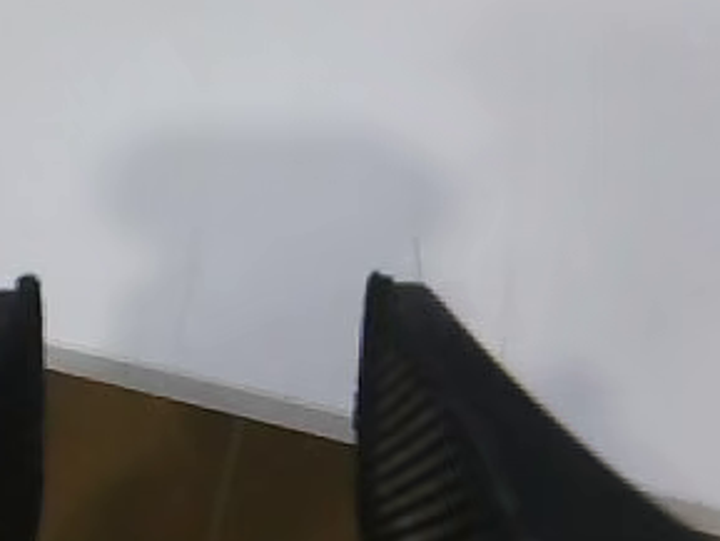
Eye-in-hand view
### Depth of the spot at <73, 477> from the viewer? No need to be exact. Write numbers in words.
one hundred twenty centimetres

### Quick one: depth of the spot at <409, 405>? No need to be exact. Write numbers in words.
ten centimetres

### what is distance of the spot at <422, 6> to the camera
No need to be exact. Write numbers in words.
forty-two centimetres

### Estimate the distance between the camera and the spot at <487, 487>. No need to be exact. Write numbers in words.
nine centimetres

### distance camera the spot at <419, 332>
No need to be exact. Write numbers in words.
eleven centimetres

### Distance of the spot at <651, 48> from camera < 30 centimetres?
no

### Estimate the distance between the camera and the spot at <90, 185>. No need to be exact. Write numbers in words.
thirty-six centimetres

